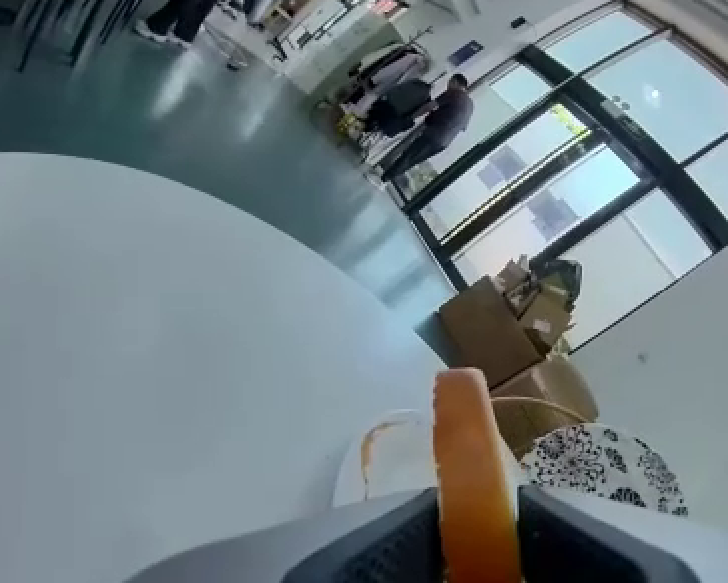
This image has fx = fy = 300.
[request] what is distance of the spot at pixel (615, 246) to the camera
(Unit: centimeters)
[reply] Around 221.0 centimeters.
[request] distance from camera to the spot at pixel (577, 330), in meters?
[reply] About 2.306 meters.
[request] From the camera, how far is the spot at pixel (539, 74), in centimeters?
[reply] The depth is 297.9 centimeters.
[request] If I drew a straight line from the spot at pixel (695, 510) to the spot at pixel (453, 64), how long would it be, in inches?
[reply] About 215.9 inches apart.
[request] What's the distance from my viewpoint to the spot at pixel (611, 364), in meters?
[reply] Maybe 1.848 meters.
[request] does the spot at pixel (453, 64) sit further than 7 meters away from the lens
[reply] no
